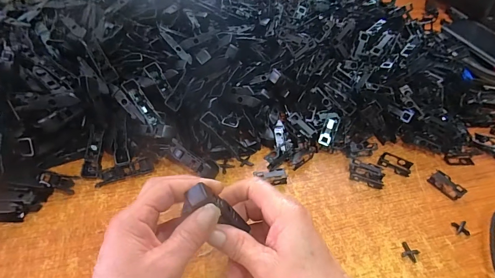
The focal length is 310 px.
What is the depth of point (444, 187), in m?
0.38
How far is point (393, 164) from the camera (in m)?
0.40
